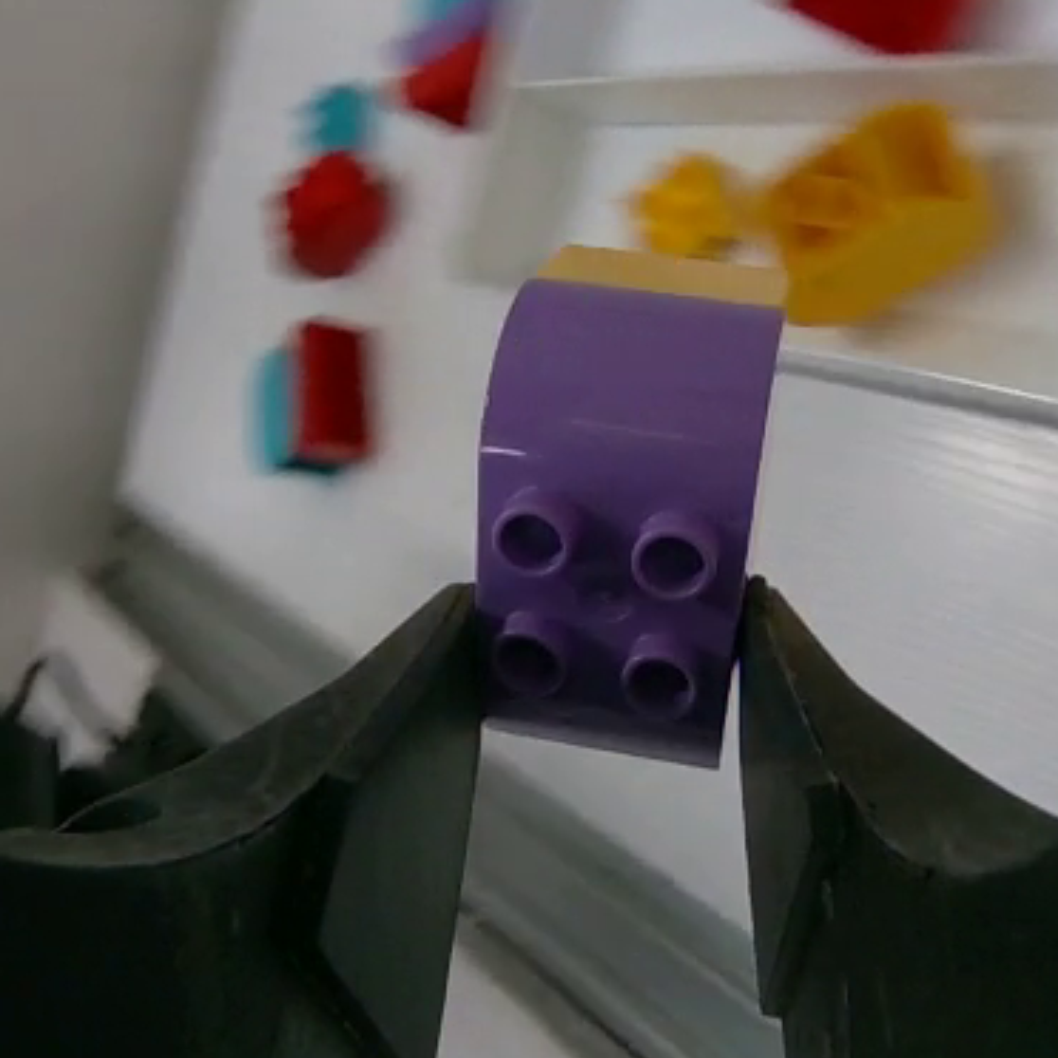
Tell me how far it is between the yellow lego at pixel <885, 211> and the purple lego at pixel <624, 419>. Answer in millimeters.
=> roughly 174 mm
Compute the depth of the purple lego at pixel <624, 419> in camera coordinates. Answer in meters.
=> It's about 0.122 m away.
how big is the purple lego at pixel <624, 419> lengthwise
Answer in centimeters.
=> I'd put the purple lego at pixel <624, 419> at 5.5 cm.
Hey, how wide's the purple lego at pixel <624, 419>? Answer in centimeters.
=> Something like 3.1 cm.
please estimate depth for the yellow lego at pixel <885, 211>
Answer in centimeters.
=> Around 27.5 cm.
